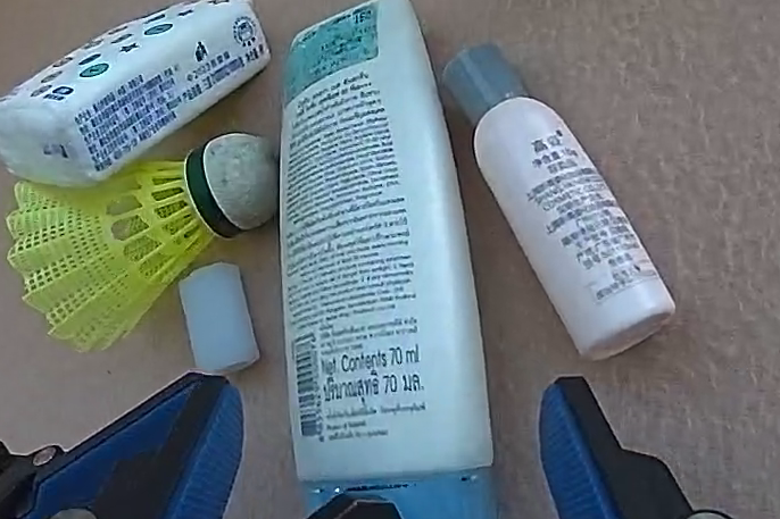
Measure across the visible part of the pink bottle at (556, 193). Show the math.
Physical span ≈ 2.1 cm
Opposite edges: (507, 221), (598, 170)
Span in the image = √((598 − 507)² + (221 − 170)²) = 104 px
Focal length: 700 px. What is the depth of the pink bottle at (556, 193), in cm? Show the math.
Distance from the camera = focal length × physical span ÷ span in the image = 700 × 2.1 ÷ 104 = 14.1 cm
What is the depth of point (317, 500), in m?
0.139
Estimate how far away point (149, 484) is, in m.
0.086
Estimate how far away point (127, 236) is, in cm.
18.7
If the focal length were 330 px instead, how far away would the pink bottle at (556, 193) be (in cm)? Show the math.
Distance from the camera = focal length × physical span ÷ span in the image = 330 × 2.1 ÷ 104 = 6.7 cm
